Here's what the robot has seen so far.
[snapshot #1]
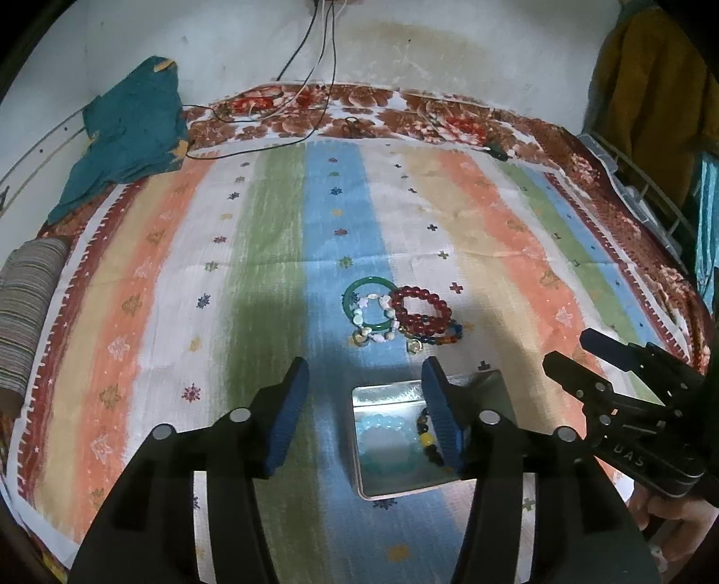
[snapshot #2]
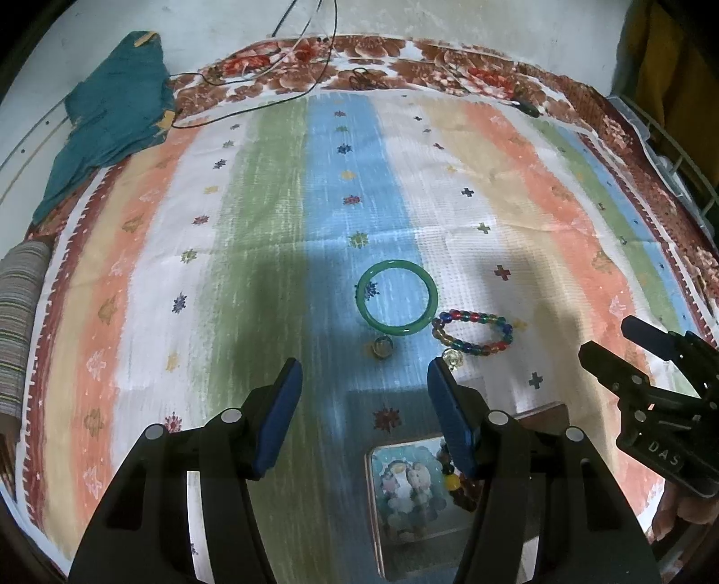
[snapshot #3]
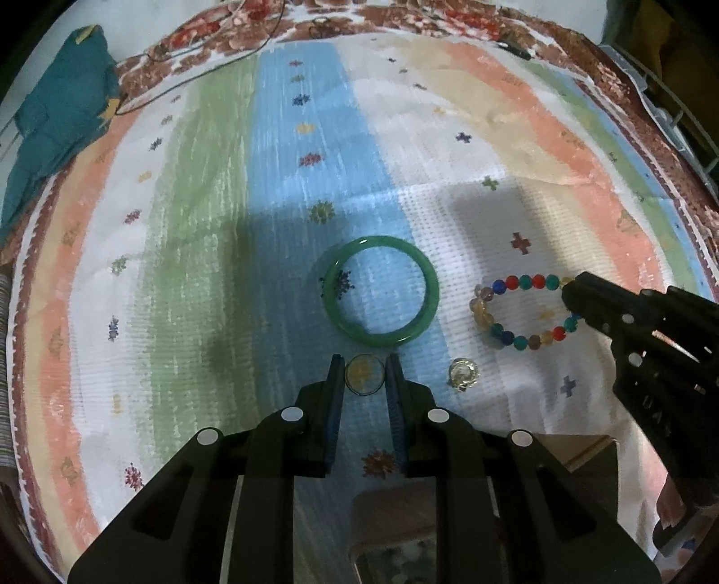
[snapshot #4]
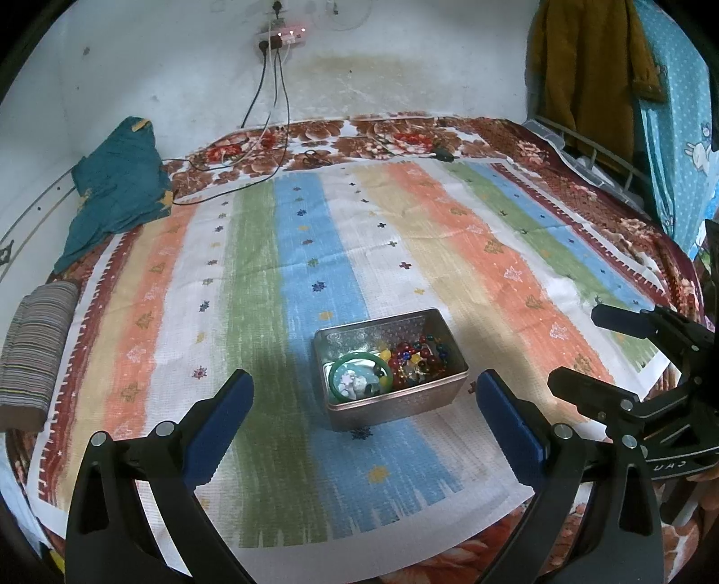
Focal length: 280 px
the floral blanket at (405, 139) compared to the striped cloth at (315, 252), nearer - The striped cloth
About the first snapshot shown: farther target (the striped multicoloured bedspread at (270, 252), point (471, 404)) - The striped multicoloured bedspread at (270, 252)
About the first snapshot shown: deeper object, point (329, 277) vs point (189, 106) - Point (189, 106)
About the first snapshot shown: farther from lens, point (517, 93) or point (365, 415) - Point (517, 93)
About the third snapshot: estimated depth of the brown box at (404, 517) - 12.7 cm
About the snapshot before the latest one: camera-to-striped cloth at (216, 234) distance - 18.6 cm
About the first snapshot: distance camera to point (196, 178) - 46.6 cm
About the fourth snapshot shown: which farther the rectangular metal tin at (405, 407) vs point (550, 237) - Point (550, 237)
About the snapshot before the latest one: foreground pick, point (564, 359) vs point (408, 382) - Point (408, 382)
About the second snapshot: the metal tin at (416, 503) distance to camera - 16.3 cm
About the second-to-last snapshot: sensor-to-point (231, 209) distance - 19.5 cm
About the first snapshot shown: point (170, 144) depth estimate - 51.4 cm
